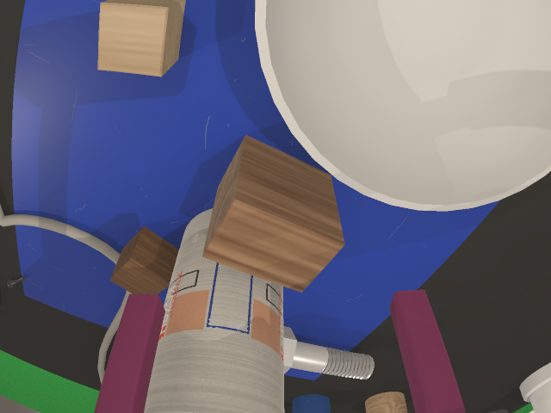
Question: What depth does the camera see the block near x=274, y=218 at? [mm]
Answer: 123 mm

Question: Need depth of the bowl near x=439, y=89 from the camera. [mm]
Answer: 137 mm

Question: Measured from the camera, is the bottle near x=217, y=337 farther than the bolt near x=325, y=359?
Answer: no

Question: please estimate depth for the point at x=525, y=302
[mm]
Answer: 237 mm

